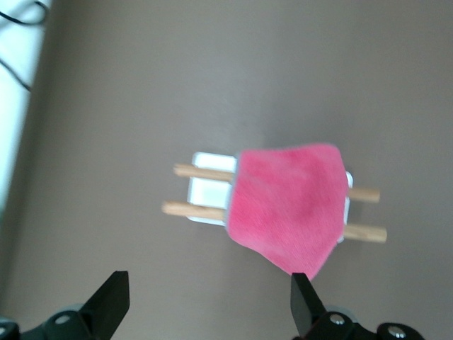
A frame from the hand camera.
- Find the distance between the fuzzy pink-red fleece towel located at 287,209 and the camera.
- Around 28.1 cm.
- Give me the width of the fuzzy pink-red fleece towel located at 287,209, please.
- About 11.7 cm.
